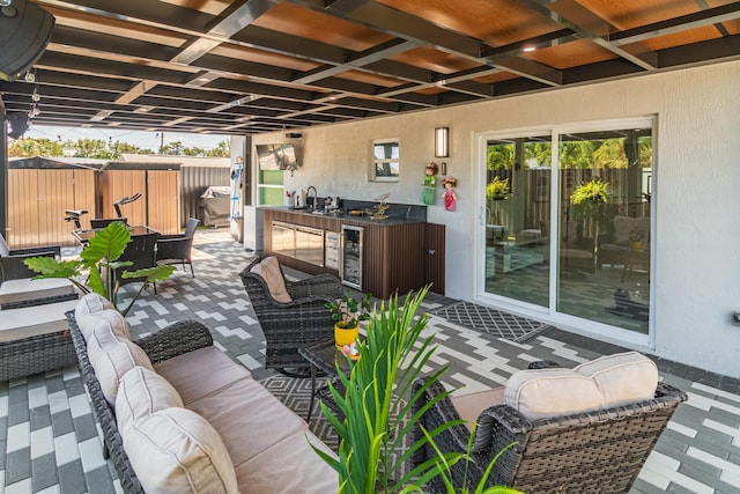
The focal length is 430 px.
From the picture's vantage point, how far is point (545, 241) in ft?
17.3

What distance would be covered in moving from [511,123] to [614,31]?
7.15 ft

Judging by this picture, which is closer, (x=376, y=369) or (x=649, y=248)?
(x=376, y=369)

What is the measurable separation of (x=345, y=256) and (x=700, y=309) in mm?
4464

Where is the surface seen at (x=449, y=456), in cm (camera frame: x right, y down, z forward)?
(21, 56, 115)

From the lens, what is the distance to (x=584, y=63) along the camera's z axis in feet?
13.9

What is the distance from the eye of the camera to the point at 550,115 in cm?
495

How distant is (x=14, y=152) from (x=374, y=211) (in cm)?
1980

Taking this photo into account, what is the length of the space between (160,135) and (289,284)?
23.1 m

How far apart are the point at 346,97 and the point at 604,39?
10.9 feet

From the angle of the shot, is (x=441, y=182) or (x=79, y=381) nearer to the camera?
(x=79, y=381)

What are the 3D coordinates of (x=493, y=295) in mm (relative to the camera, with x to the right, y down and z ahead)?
(1684, 664, 5918)

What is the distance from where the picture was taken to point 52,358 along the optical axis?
3660 mm

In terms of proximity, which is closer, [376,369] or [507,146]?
[376,369]

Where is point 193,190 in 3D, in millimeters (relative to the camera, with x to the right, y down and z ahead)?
(-6003, -1929, 14734)

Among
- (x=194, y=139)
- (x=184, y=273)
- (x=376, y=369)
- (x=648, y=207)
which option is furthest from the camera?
(x=194, y=139)

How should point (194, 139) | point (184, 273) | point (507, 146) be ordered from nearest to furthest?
point (507, 146)
point (184, 273)
point (194, 139)

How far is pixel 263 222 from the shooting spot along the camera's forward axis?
9.54 metres

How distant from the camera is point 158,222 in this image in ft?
40.2

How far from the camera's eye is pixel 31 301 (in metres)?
4.29

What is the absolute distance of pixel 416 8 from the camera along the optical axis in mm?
2869

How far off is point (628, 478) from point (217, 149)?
3012cm

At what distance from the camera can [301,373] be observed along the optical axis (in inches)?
149
